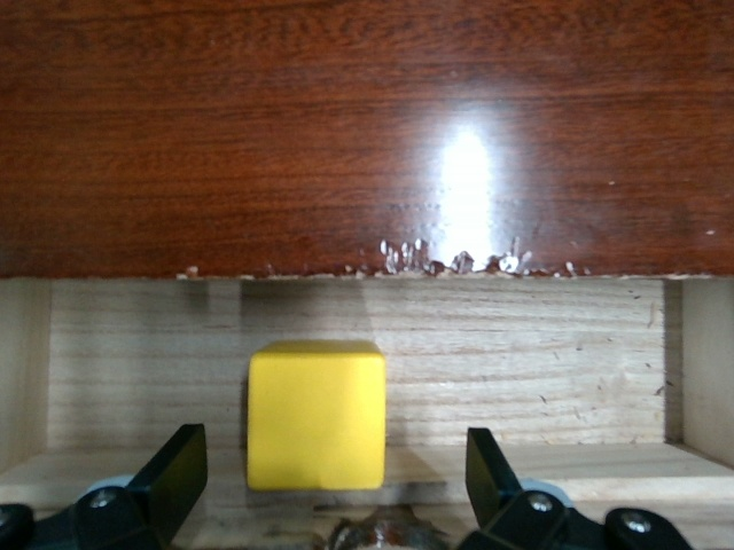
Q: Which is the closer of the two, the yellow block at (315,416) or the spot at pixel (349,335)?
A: yellow block at (315,416)
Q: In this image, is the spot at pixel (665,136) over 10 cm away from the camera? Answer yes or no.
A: Yes.
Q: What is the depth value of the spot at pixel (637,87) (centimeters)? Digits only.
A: 13.2
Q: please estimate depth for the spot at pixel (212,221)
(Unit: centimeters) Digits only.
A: 12.3
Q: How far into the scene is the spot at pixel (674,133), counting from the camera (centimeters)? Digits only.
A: 13.2
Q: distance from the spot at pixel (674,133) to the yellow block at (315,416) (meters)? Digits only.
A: 0.148
